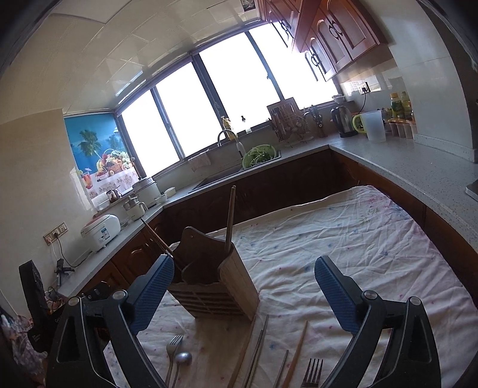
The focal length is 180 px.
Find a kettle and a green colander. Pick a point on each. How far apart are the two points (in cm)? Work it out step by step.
Kettle: pixel (343, 120), depth ≈ 104.3 cm
Green colander: pixel (258, 155), depth ≈ 148.1 cm
Offset in the image plane ≈ 59.8 cm
Depth offset = 148.1 − 104.3 = 43.8 cm
Straight-line distance = √(offset in the image plane² + depth offset²) = √(59.8² + 43.8²) = 74.1 cm
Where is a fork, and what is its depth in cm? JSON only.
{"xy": [173, 349], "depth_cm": 25.2}
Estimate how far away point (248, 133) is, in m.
1.685
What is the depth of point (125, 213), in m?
1.625
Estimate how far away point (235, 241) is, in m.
0.559
